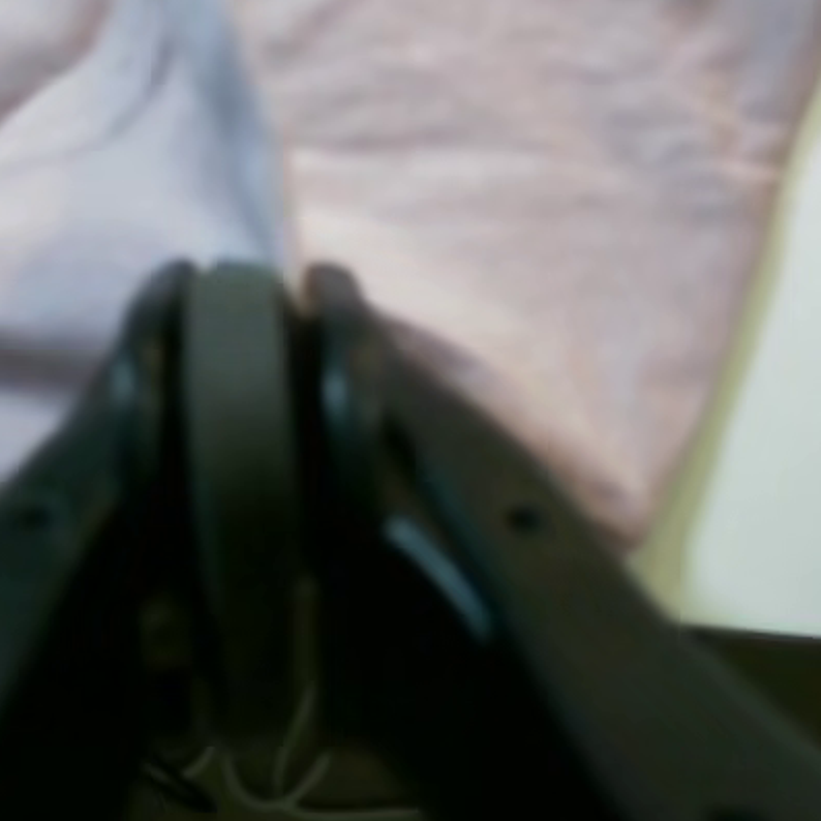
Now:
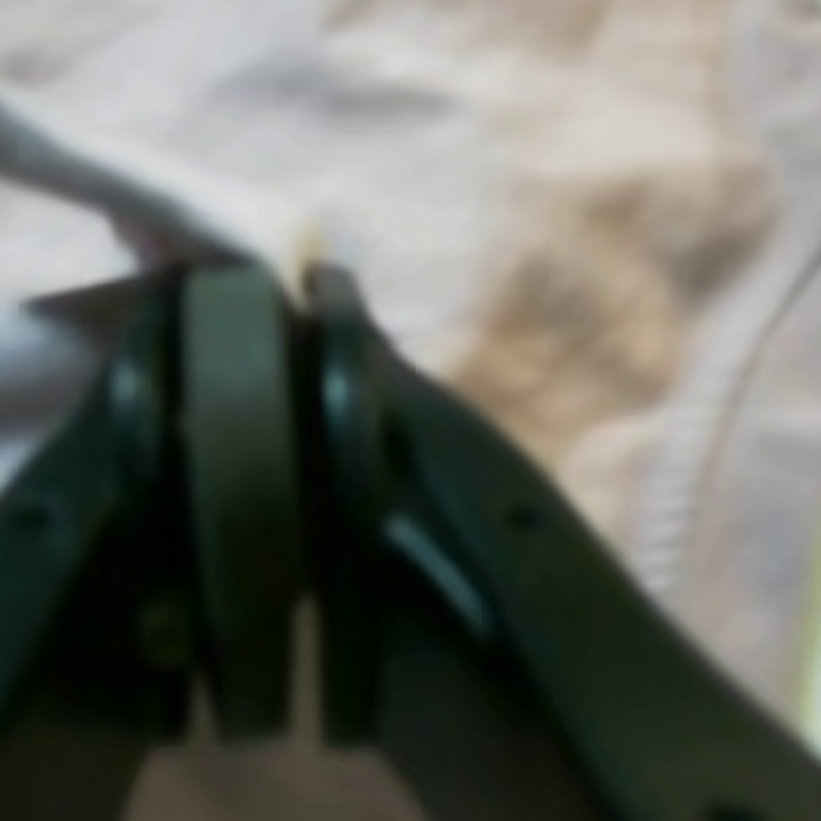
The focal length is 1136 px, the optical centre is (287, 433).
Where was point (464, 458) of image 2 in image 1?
on the gripper
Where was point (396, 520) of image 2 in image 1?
on the gripper
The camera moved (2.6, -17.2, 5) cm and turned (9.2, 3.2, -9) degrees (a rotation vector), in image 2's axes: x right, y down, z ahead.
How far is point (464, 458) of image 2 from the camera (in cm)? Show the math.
Match in image 1: it moves with the camera, so can't triangulate
Estimated depth ≈ 9.2 cm
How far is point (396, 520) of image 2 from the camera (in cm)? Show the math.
Match in image 1: it moves with the camera, so can't triangulate
Estimated depth ≈ 9.1 cm
